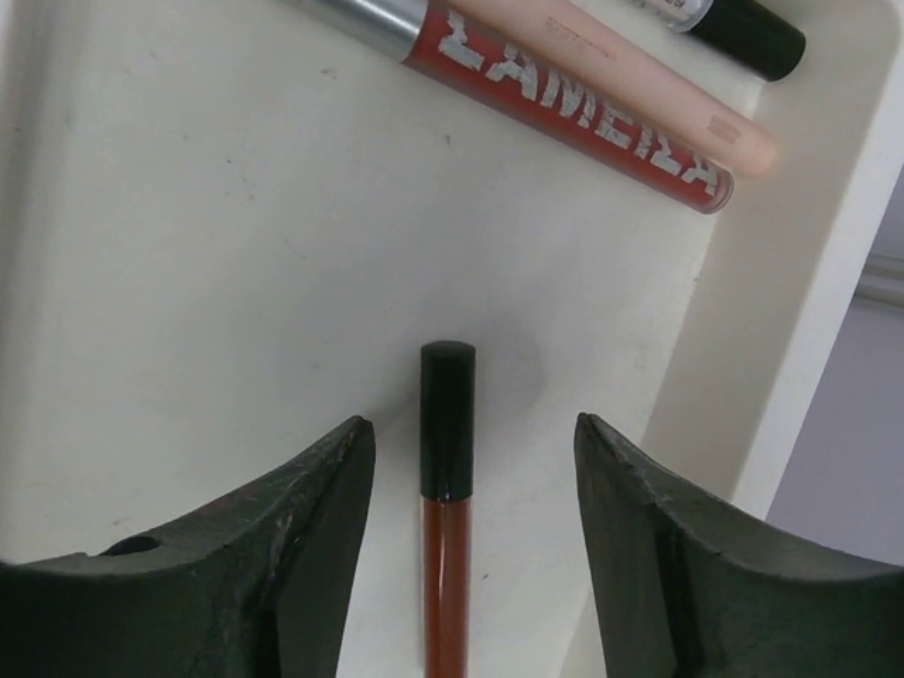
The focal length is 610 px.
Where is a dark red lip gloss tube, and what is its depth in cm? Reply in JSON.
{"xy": [448, 356], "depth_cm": 14.6}
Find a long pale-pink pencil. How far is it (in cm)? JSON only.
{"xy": [560, 34], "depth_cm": 13.2}
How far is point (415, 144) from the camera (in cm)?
13.7
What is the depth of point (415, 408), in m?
0.156
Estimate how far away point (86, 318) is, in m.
0.120
